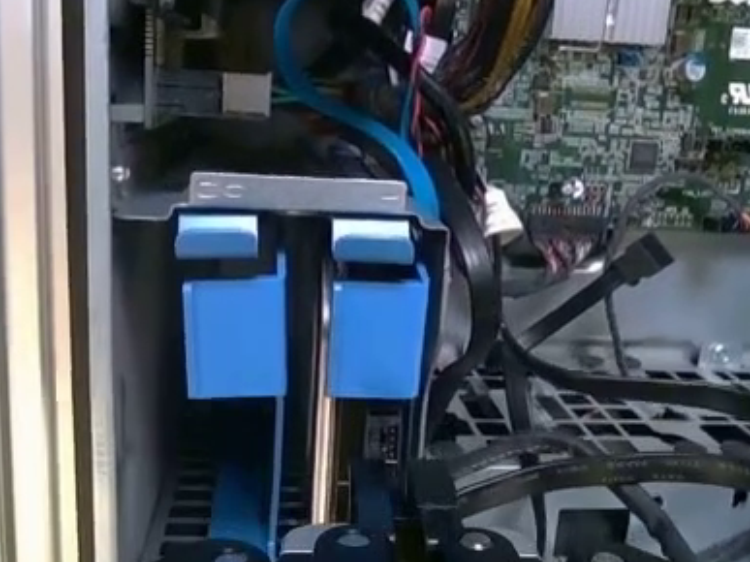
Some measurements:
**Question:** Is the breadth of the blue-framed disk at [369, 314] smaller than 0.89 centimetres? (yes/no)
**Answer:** No.

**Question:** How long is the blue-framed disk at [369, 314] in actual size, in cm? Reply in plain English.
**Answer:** I'd say 4.0 centimetres.

